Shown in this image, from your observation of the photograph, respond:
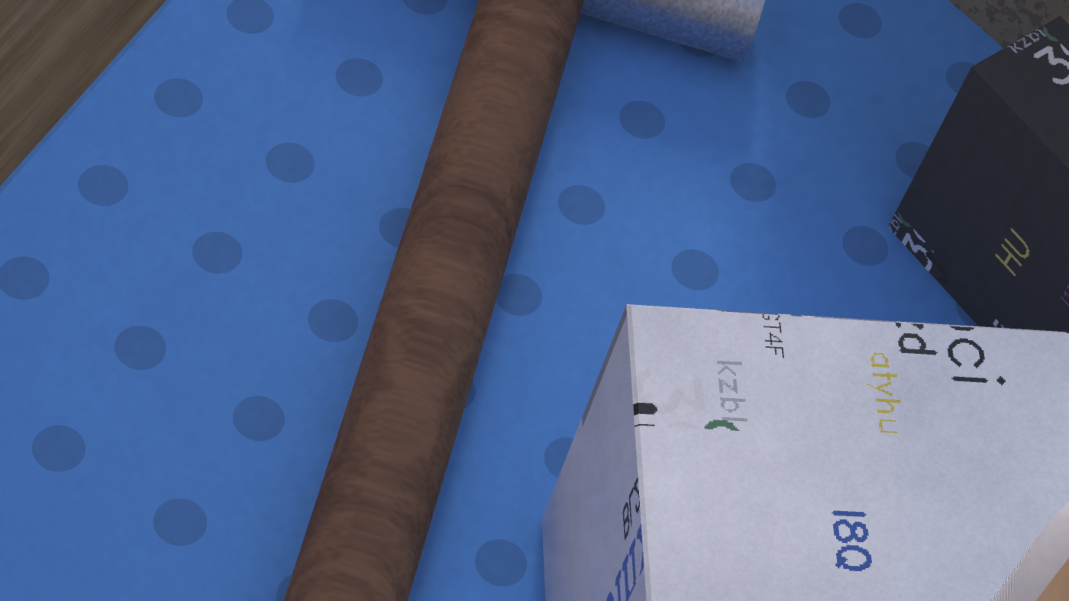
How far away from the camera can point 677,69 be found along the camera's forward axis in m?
0.67

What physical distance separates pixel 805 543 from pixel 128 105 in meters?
0.22

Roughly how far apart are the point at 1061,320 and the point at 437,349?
0.483 ft

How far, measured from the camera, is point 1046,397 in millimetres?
522

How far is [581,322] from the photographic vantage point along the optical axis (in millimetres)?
624

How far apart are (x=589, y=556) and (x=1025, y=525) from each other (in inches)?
3.48

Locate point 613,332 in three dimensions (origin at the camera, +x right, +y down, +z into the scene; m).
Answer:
(0.019, 0.008, 0.624)

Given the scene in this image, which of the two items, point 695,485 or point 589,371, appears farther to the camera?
point 589,371

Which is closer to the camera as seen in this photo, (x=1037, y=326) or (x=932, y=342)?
(x=932, y=342)

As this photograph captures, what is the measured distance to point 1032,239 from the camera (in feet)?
2.00

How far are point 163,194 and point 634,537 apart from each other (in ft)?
0.58

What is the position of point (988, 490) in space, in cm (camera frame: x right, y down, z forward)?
(8.7, 3.6, 50.8)

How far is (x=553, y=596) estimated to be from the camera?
57.4 centimetres

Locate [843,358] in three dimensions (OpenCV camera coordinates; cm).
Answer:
(6.0, 1.1, 51.9)

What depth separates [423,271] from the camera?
0.59 meters

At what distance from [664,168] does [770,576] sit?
0.600 ft

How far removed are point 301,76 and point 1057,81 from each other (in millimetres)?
181

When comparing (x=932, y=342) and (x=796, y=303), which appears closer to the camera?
(x=932, y=342)

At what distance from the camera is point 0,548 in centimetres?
56.6

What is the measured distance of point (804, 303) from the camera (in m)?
0.64

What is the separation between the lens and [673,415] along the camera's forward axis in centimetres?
50.5
